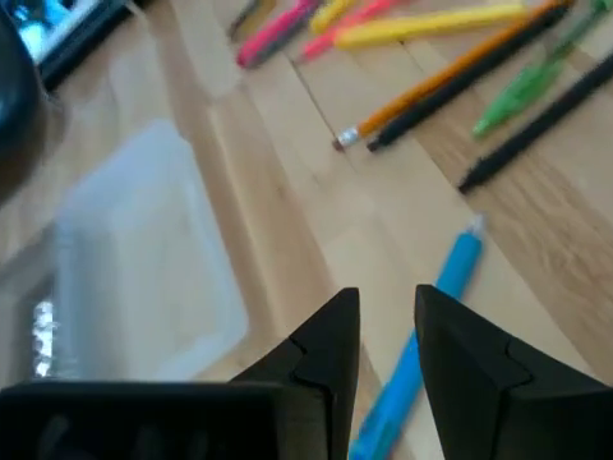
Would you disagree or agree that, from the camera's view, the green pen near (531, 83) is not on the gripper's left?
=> agree
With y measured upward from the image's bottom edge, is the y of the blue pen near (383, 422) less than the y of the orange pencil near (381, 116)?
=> yes
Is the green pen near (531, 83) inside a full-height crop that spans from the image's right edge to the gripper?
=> yes
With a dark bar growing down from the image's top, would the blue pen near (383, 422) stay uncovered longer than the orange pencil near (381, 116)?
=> yes
